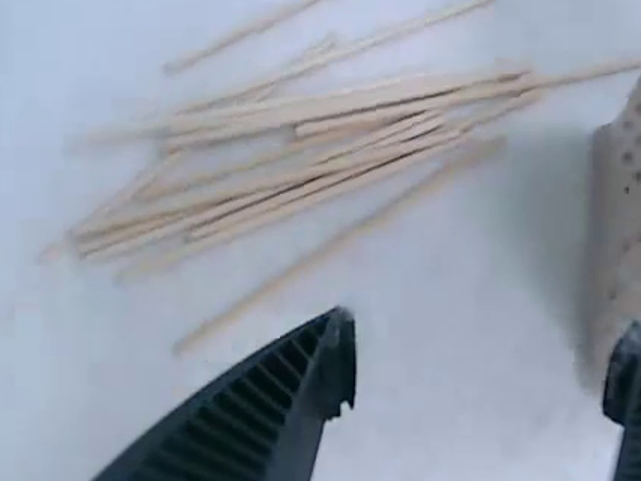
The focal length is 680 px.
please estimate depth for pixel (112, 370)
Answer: 33.2 cm
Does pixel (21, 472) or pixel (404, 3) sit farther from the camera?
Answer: Pixel (404, 3)
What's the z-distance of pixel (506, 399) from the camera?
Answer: 32.6 cm
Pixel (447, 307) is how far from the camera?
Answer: 34.0 cm
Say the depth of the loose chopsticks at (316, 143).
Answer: 36.3 cm
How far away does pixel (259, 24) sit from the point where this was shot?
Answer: 38.2 cm
